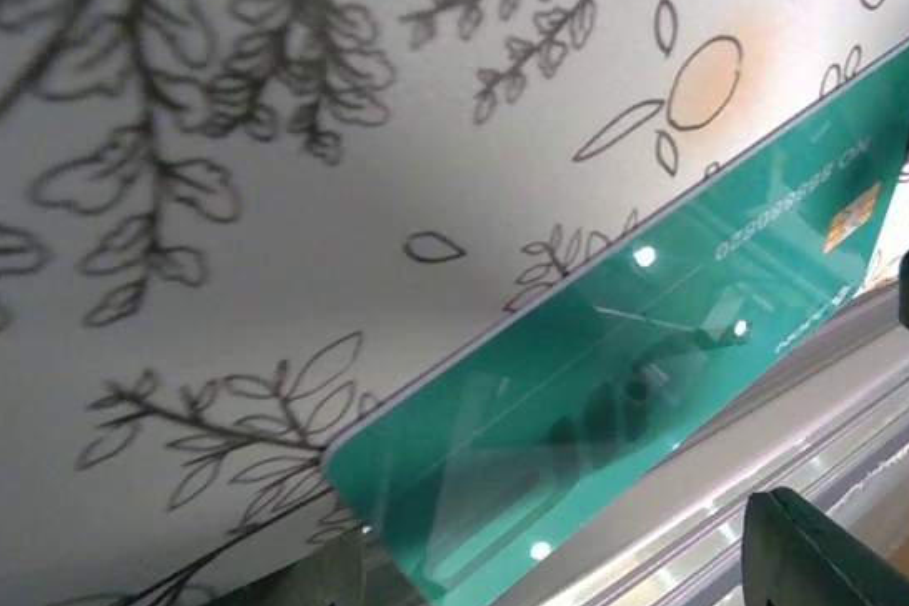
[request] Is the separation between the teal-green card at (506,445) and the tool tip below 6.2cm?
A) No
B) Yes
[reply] B
